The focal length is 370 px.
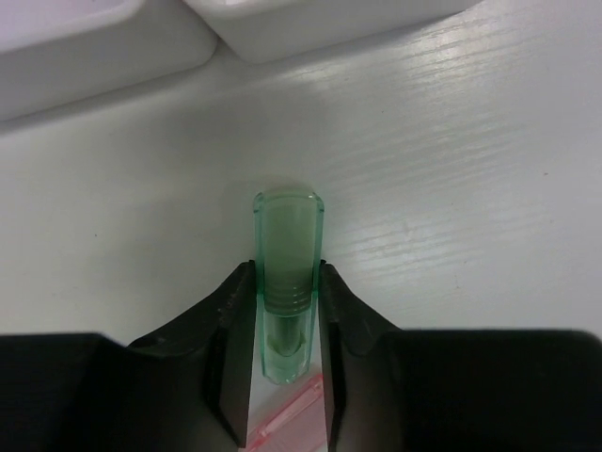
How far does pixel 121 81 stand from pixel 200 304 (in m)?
0.07

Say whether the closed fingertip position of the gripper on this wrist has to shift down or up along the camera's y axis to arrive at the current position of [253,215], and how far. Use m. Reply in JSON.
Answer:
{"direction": "up", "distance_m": 0.023}

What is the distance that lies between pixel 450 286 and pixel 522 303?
0.04 meters

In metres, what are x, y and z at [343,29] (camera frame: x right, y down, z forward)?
(0.011, -0.057, 0.107)

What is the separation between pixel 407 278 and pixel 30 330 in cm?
15.8

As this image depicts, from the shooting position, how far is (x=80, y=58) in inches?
3.09

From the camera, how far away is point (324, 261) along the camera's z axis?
148mm

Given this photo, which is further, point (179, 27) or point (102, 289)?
point (102, 289)

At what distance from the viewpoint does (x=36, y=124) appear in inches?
5.09

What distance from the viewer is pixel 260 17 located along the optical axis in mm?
72

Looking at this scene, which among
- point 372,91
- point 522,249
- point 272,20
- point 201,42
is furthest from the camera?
point 522,249

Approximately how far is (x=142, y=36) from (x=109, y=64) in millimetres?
23

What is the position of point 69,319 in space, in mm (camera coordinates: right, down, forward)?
(-97, 38, 150)

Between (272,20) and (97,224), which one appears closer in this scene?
(272,20)

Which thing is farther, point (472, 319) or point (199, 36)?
point (472, 319)

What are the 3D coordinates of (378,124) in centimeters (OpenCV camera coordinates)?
(2.8, -3.8, 13.7)

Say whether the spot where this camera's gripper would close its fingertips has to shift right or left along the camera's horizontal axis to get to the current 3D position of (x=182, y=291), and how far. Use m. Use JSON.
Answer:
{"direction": "left", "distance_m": 0.043}

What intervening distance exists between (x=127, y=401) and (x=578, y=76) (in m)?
0.17

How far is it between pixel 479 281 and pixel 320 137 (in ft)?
0.30

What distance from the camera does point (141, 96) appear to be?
0.13 meters

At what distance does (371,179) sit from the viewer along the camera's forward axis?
14.2 centimetres

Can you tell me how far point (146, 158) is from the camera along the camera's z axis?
135mm

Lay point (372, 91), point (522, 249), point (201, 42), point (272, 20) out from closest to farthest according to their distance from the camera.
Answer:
point (272, 20) → point (201, 42) → point (372, 91) → point (522, 249)

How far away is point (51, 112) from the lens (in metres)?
0.13

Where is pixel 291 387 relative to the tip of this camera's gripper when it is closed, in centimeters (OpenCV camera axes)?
(0.1, 5.4, 1.6)

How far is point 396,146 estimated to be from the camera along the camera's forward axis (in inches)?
5.49

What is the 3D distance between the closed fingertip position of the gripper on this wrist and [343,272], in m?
0.02
